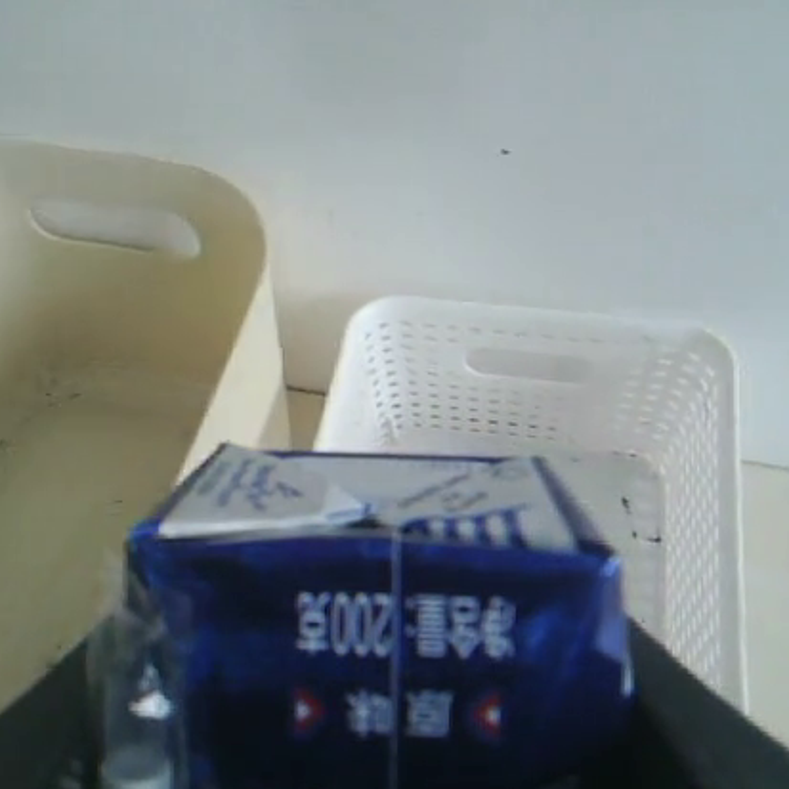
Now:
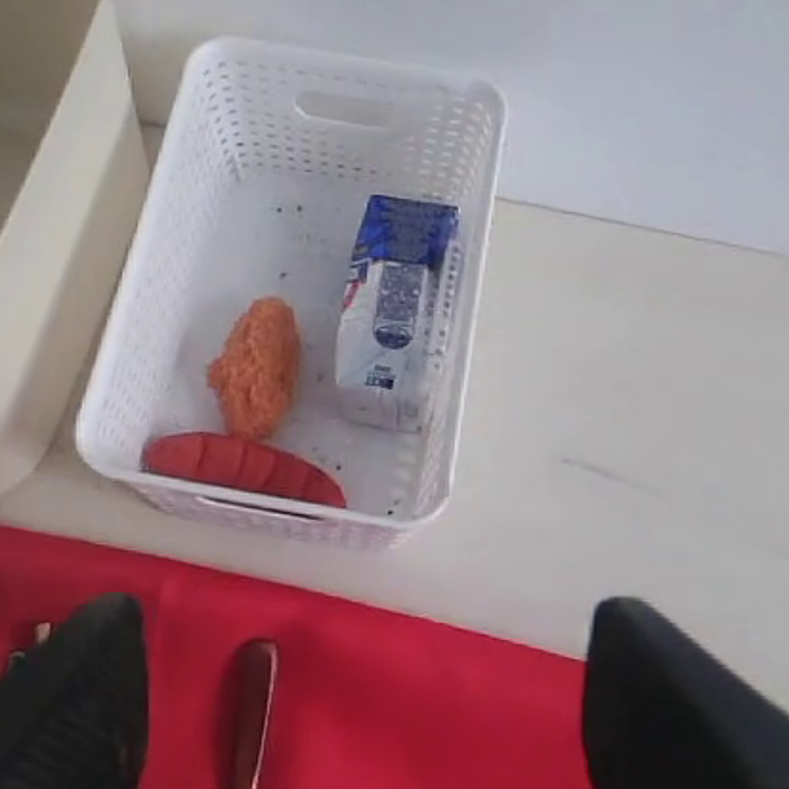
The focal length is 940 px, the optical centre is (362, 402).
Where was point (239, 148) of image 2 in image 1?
[396, 409]
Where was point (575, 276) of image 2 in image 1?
out of view
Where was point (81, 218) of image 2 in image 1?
hidden
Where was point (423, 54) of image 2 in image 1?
[623, 303]
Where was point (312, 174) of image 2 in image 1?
[479, 434]
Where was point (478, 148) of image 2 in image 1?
[693, 403]
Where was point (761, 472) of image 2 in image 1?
out of view
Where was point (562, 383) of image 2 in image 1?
out of view
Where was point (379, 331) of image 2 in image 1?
hidden
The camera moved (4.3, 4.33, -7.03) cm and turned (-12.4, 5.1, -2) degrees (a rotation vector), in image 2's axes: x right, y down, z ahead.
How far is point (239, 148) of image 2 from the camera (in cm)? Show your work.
Same point in image 1: (396, 409)
Lens distortion: small
Corrected for the turn = (396, 409) rotated by (12.4, -5.1, 2) degrees = (315, 202)
Parallax in x = 315 - 239 = 76 px
Pixels from centre = 315 - 362 = -47 px
Depth = (focal length * move right - pixels from centre * move ahead) / parallax = (940 * 4.3 - (-47) * (-7.03)) / 76 = (4042 - 330.41) / 76 = 3711.59 / 76 = 48.8 cm
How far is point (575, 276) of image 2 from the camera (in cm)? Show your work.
Same point in image 1: out of view, so can't triangulate
Estimated depth ~ 49.0 cm
